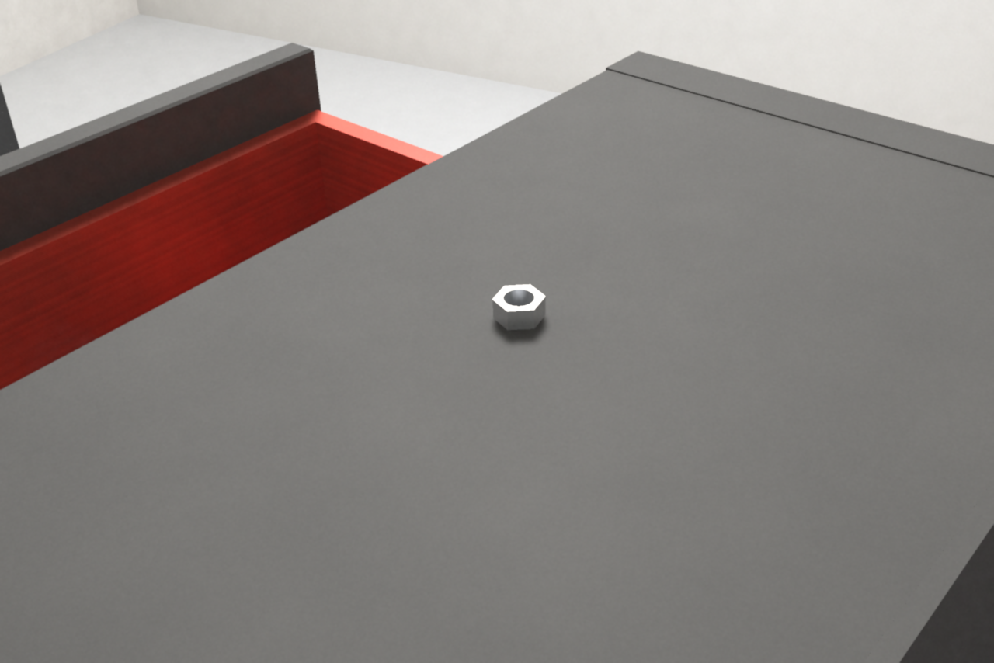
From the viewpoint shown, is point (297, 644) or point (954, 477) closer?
point (297, 644)

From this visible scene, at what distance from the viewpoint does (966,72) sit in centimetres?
291.2

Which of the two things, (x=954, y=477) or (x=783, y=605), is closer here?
(x=783, y=605)

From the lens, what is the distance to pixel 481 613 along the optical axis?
0.175 meters

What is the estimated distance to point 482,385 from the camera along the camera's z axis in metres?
0.222

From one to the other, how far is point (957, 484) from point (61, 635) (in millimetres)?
149

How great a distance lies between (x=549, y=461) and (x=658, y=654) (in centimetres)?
4.5

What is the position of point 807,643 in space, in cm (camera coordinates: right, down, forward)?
(4.6, 4.6, 16.8)

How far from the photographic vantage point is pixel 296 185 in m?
0.434

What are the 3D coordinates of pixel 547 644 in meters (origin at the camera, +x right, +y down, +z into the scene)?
(0.007, 0.047, 0.169)

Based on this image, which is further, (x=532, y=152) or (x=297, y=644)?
(x=532, y=152)

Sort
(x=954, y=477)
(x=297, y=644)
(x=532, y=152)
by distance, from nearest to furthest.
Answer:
(x=297, y=644), (x=954, y=477), (x=532, y=152)

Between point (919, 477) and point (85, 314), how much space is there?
283 millimetres

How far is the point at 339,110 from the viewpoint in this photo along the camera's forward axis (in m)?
3.478

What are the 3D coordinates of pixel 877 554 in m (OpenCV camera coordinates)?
(0.061, 0.036, 0.182)

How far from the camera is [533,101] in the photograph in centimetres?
349.3

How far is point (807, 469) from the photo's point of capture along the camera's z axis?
199 mm

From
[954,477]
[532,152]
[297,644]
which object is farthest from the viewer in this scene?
[532,152]

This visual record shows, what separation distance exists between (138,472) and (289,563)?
0.038m

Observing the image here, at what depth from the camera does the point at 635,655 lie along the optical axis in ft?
0.548

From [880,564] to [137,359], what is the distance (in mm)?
148

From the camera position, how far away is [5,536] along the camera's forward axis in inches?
7.53

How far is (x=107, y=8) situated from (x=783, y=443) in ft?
14.262
